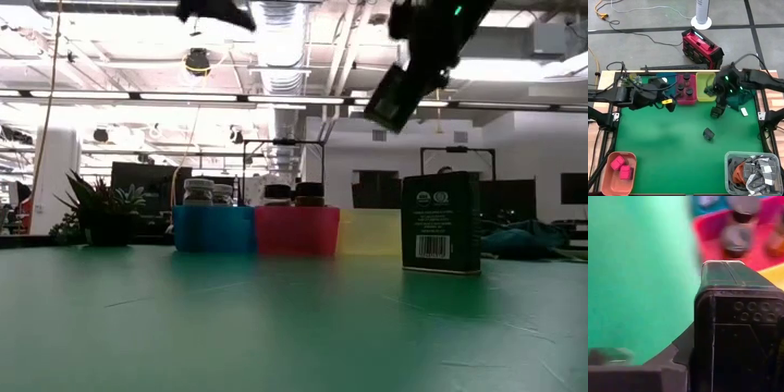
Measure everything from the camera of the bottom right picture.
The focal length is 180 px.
In this image, is the black box seen at (742, 307) less than 0.033 m from the tips of the fingers?
=> No
